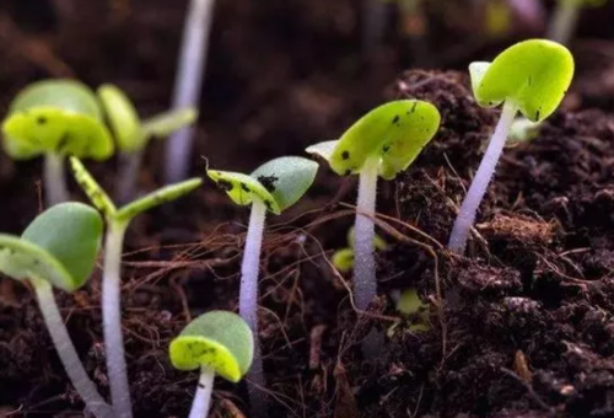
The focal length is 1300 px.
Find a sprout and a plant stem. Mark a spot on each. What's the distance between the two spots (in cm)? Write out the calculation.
Sprout: at (263, 198), depth: about 12.8 cm
Plant stem: at (481, 180), depth: about 13.4 cm
Difference across the image: about 2.2 cm
Depth difference = 13.4 - 12.8 = 0.6 cm
Total distance = sqrt(difference across the image^2 + depth difference^2) = sqrt(2.2^2 + 0.6^2) = 2.3 cm
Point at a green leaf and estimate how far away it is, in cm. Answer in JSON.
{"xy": [383, 138], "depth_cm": 12.8}
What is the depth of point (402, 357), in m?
0.134
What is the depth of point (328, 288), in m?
0.155
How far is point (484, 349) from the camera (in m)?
0.131
